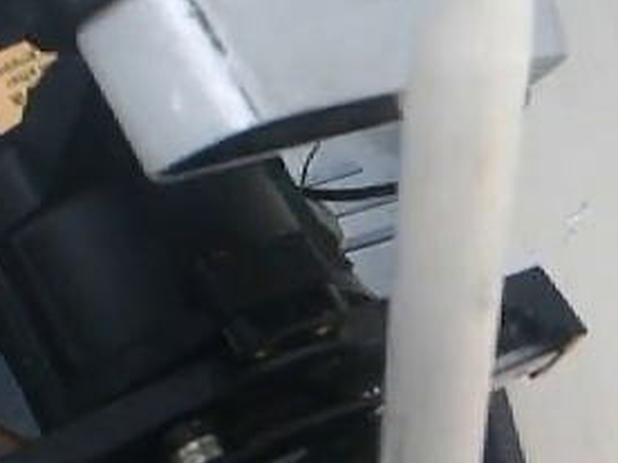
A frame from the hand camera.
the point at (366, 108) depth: 13.7 cm
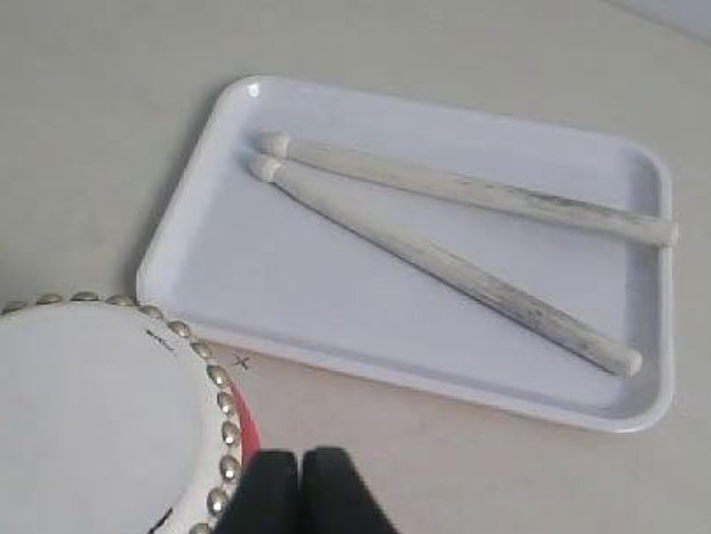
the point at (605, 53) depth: 58.2 cm
